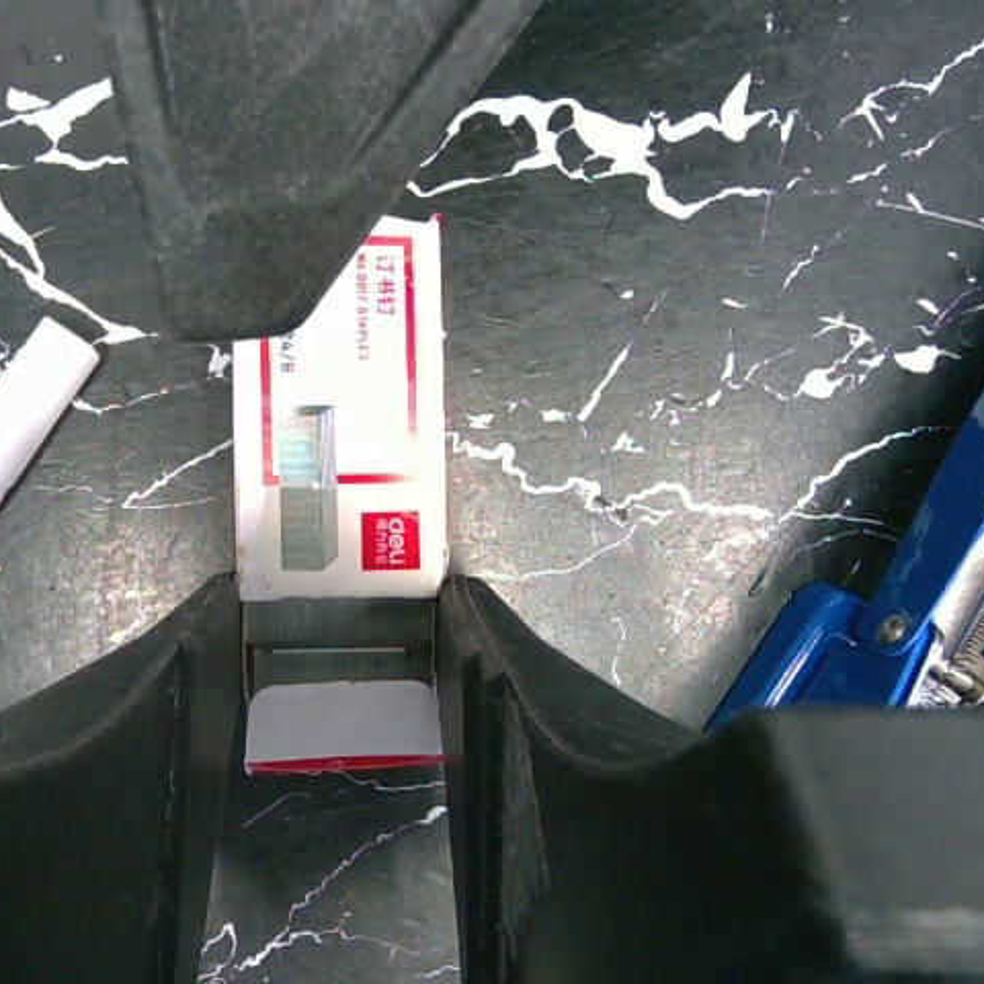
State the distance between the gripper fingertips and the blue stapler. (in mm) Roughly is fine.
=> Estimated at 106 mm.
